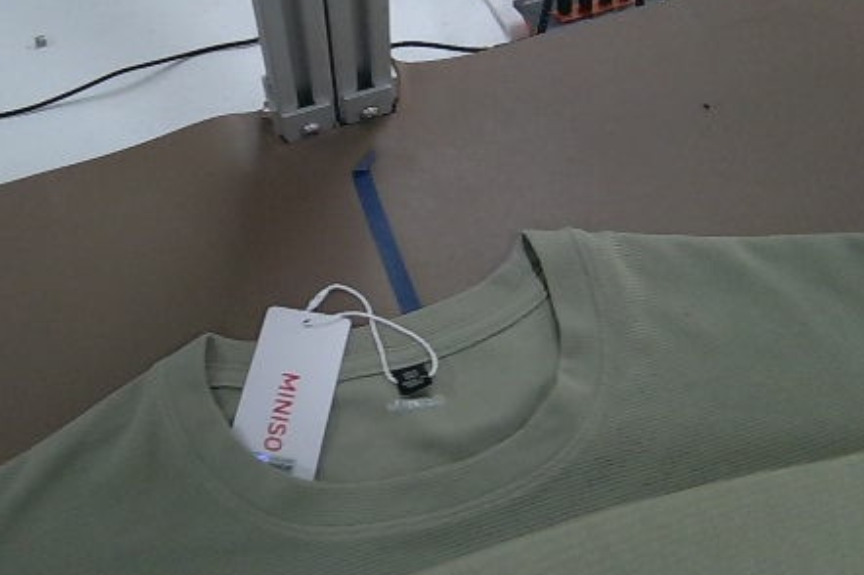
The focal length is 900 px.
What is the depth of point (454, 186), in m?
0.463
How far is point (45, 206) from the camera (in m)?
0.479
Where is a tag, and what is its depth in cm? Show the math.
Position in the image: (294, 374)
Edges: (270, 464), (306, 312)
Size in the image = √((306 − 270)² + (464 − 312)²) = 156 px
Physical size ≈ 7.3 cm
Depth = focal length × physical size ÷ size in the image = 900 × 7.3 ÷ 156 = 42.1 cm
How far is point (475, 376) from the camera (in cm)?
40.6
